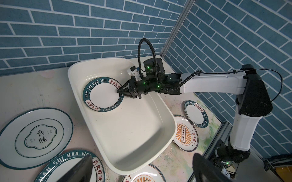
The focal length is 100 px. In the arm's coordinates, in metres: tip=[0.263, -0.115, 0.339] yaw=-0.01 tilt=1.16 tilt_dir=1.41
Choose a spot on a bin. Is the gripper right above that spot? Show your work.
Bin: at (134, 133)
Spot straight below the gripper: (107, 178)
Gap right in the picture ≈ 0.082 m
Gap up in the picture ≈ 0.145 m
Picture right, in the arm's axes = (cos(yaw), sin(yaw)) = (cos(-0.01), sin(-0.01)) = (1.000, -0.010)
Picture up, in the arm's axes = (-sin(yaw), cos(yaw)) = (0.010, 1.000)
Move = gap right · picture right + gap up · picture up = 0.082 · (1.000, -0.010) + 0.145 · (0.010, 1.000) = (0.083, 0.144) m
Target = tip + move = (0.263, -0.115) + (0.083, 0.144) = (0.346, 0.029) m
Length of the move = √(0.083² + 0.144²) = 0.166 m
Lined up (within 0.02 m)? 0.166 ≥ 0.02, so no
